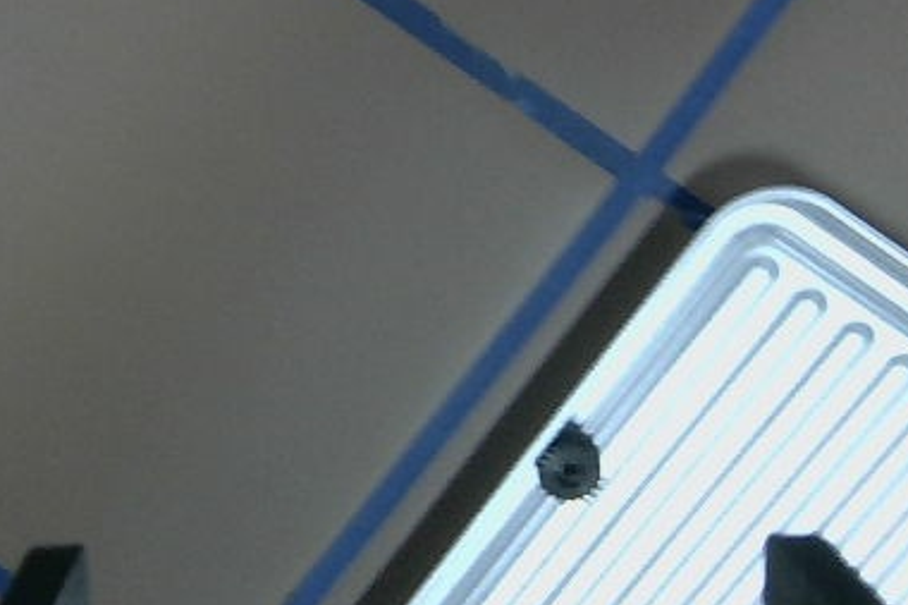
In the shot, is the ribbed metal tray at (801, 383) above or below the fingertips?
above
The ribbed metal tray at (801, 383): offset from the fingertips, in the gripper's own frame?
right 141 millimeters, down 36 millimeters and forward 204 millimeters
